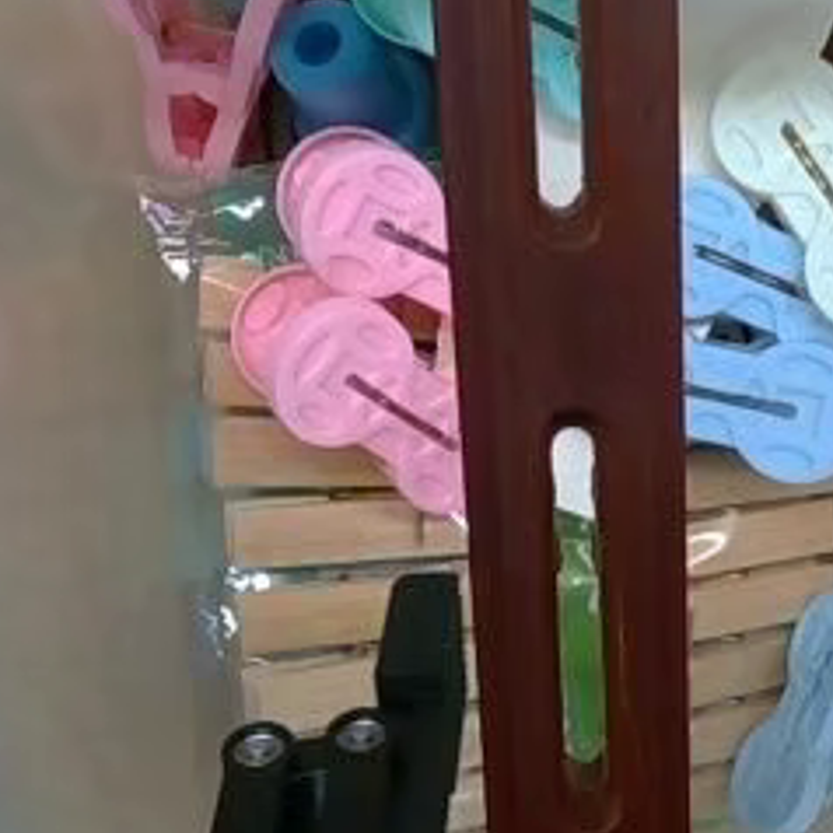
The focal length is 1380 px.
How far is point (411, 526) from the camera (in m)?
0.257
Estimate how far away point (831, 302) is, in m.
0.232
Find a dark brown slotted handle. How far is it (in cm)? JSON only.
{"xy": [568, 306], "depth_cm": 12.2}
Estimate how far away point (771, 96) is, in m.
0.232
